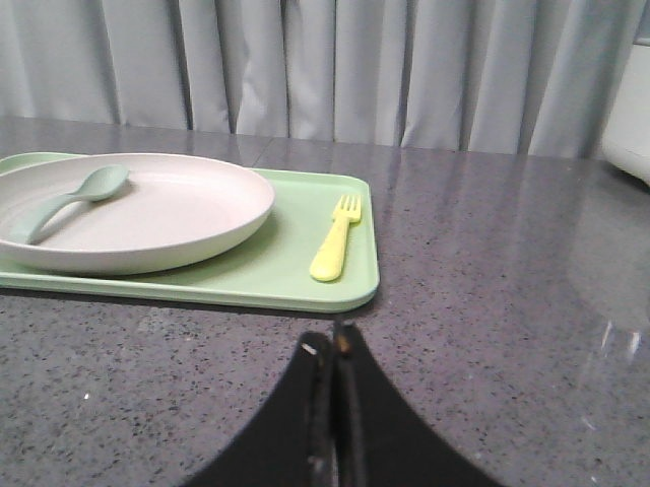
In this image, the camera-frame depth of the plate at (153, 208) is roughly 44.3 cm.
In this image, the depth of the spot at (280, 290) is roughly 33.0 cm.
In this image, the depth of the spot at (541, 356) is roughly 28.5 cm.
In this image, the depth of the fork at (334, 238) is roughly 39.3 cm.
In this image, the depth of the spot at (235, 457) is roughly 6.8 cm.
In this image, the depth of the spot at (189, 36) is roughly 71.2 cm.
